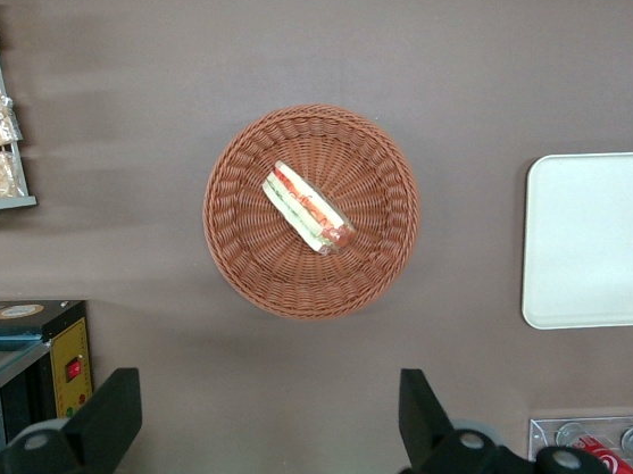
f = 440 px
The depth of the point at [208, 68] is 58.7 cm.
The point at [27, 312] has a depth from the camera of 57.3 cm.
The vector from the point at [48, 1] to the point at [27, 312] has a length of 40.8 cm.
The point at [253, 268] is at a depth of 60.9 cm.
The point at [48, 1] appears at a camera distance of 56.2 cm.
